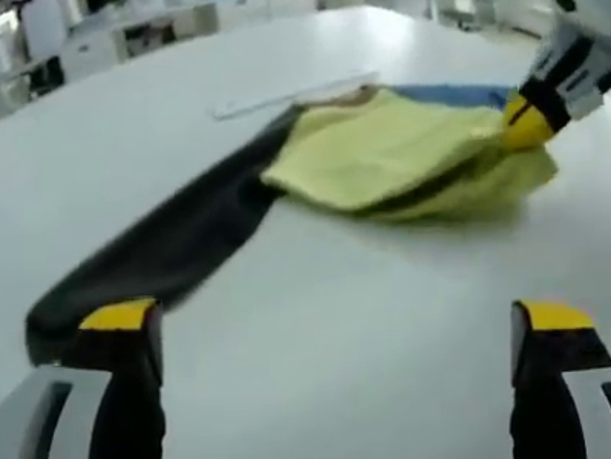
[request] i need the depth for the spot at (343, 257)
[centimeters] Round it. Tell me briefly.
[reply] Looking through the camera, the spot at (343, 257) is about 26 centimeters away.
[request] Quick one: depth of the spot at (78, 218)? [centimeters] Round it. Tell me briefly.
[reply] The spot at (78, 218) is at a depth of 32 centimeters.
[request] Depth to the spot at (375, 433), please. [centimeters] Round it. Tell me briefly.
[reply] Along the camera's viewing axis, the spot at (375, 433) is 16 centimeters out.
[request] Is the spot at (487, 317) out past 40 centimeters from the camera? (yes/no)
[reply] No.
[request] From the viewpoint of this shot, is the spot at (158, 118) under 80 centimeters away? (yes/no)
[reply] Yes.
